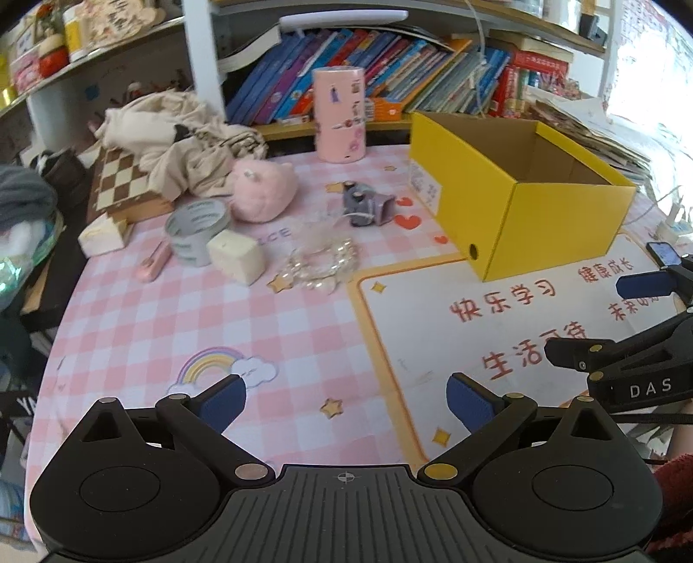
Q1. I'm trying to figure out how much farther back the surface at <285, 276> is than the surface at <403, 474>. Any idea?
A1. 26.7 cm.

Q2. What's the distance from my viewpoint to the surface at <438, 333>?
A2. 27.8 cm.

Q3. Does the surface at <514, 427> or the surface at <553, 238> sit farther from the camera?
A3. The surface at <553, 238>.

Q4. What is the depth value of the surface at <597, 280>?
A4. 32.3 cm.

